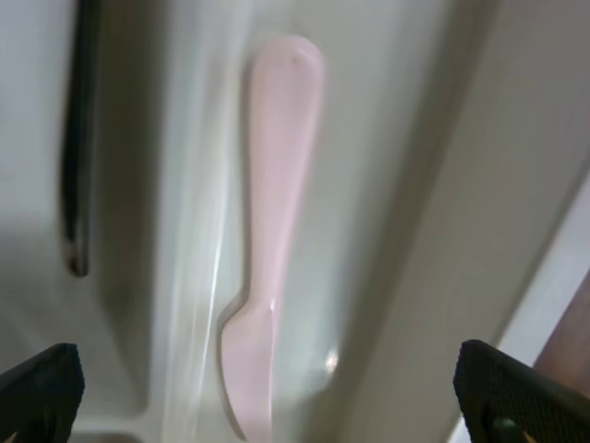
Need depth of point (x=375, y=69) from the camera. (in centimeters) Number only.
13
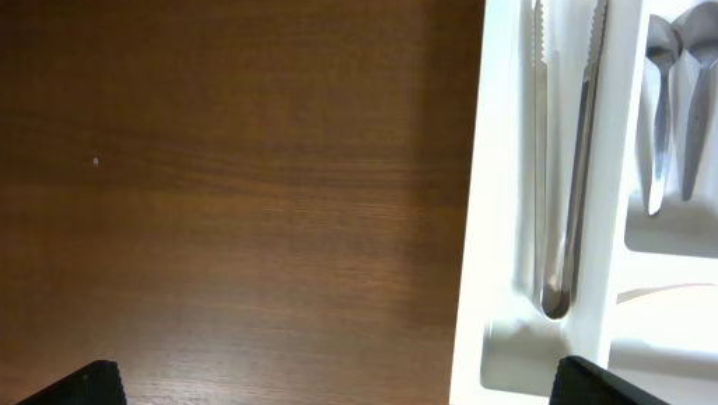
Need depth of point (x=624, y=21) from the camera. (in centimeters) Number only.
30
